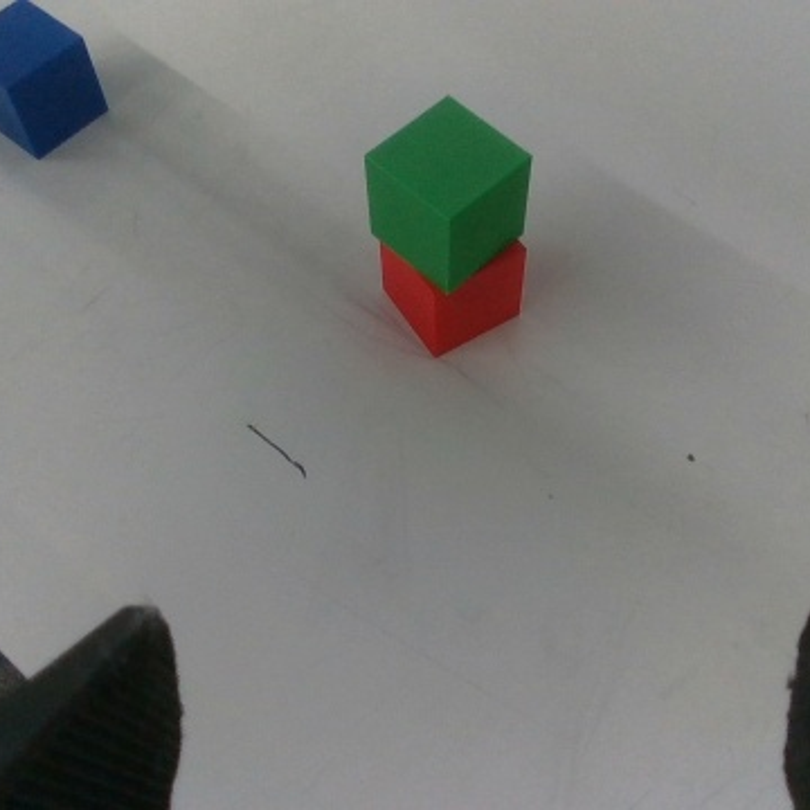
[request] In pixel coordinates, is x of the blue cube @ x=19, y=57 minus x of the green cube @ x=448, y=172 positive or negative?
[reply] Negative.
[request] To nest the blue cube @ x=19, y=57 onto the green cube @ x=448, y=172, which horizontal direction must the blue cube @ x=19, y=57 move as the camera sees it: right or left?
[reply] Right.
